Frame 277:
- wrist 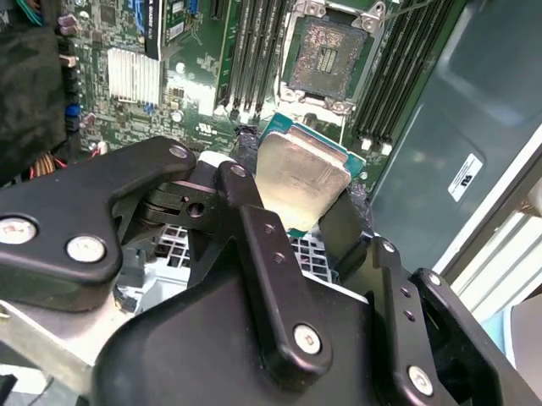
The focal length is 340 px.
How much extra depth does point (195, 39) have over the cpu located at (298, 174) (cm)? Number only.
13.6

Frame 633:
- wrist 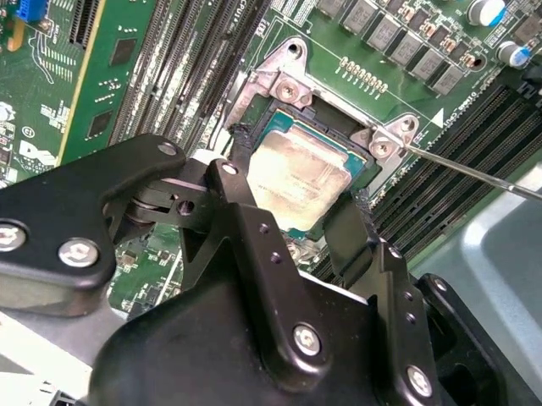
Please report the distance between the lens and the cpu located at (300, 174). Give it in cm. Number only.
14.4

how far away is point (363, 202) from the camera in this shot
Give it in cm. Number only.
14.2

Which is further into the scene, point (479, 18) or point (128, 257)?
point (128, 257)

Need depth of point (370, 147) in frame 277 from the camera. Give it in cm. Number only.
31.8

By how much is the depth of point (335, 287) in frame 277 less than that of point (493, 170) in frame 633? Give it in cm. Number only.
5.8

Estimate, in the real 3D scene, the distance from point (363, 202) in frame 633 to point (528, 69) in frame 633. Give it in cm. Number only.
7.4

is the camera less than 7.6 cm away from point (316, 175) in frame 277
No.

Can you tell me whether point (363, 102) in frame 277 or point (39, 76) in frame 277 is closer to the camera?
point (39, 76) in frame 277

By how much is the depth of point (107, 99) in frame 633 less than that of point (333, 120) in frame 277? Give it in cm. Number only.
18.5

